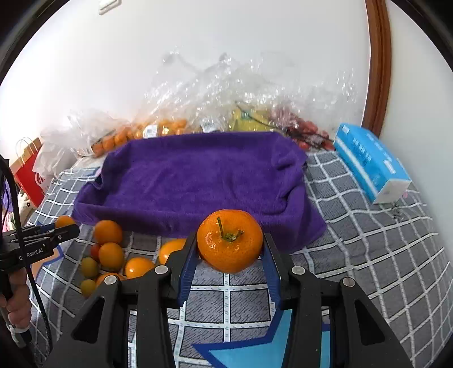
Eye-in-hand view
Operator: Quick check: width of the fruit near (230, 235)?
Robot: I'd put it at 3.8 centimeters.
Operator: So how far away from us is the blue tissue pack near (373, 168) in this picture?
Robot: 19.3 centimeters, roughly.
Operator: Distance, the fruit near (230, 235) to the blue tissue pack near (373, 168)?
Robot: Just about 24.5 centimeters.
